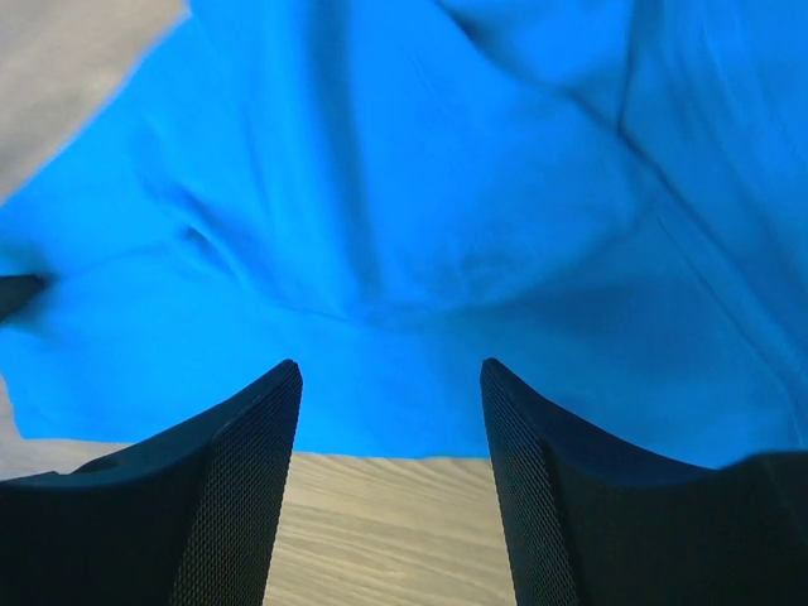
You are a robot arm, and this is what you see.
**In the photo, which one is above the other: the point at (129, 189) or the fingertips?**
the point at (129, 189)

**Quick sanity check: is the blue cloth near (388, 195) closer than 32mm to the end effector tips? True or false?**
false

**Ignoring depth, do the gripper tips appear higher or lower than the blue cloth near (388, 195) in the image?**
lower

